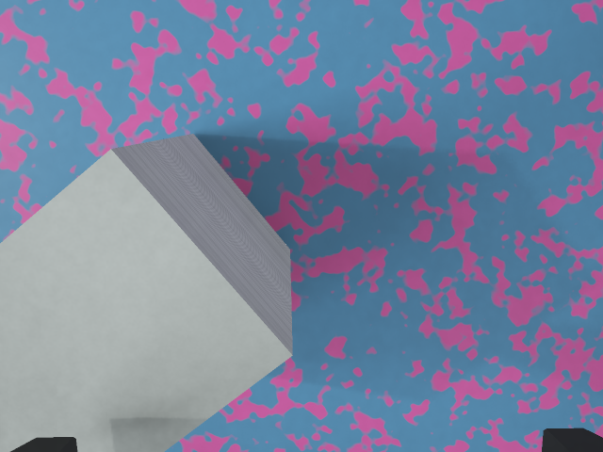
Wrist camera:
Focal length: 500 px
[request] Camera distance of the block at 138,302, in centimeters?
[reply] 10.3 cm
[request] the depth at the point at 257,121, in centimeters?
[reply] 18.0 cm
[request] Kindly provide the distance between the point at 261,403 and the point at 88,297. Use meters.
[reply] 0.121 m
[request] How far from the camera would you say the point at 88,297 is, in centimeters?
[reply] 10.2 cm
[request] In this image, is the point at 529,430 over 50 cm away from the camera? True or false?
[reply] false
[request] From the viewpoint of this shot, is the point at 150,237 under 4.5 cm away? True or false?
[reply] false
